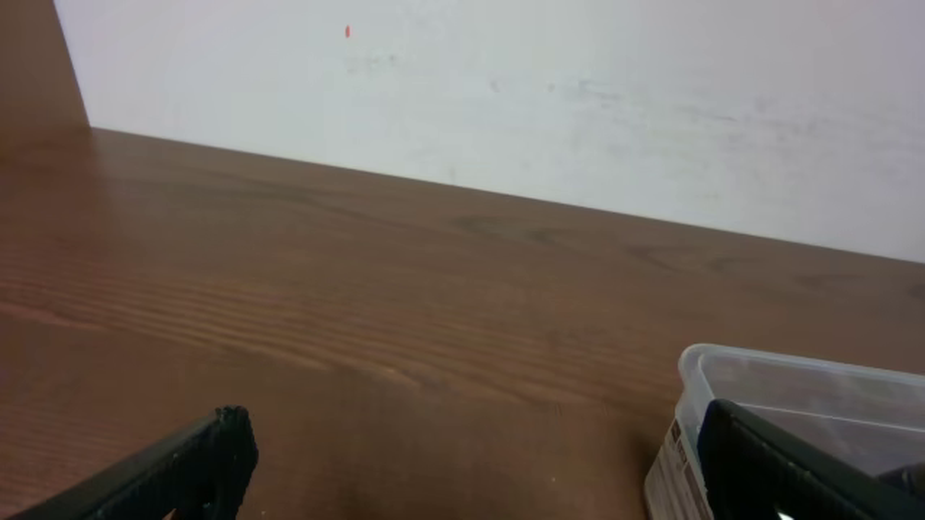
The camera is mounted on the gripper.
**Is the separation between the container at (849, 406) and the tool tip below 0.2 m?**
No.

